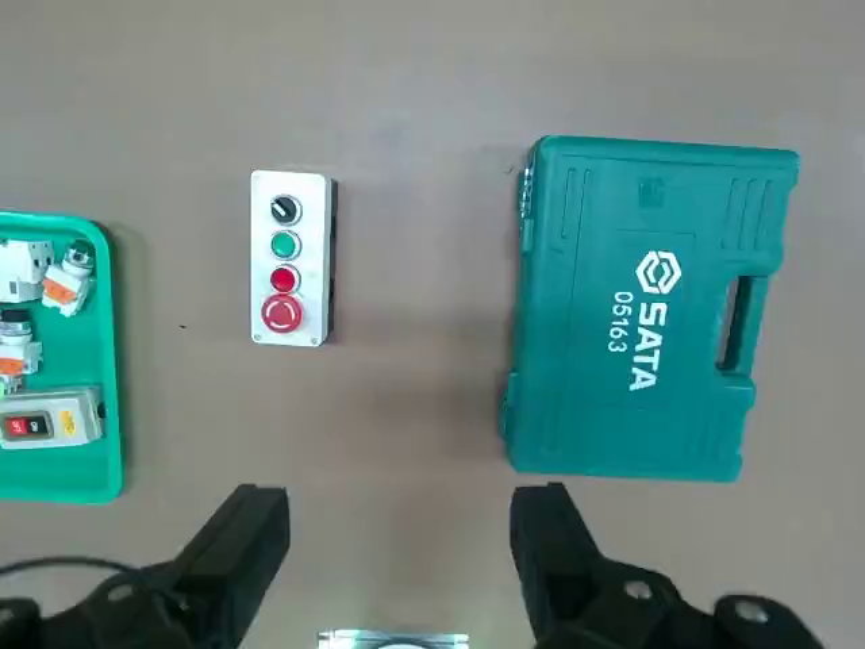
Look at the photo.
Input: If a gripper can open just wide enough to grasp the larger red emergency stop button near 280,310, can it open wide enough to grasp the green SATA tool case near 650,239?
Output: no
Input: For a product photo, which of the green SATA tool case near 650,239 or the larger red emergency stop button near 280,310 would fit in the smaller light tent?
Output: the larger red emergency stop button
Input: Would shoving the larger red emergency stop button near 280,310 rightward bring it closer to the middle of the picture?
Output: yes
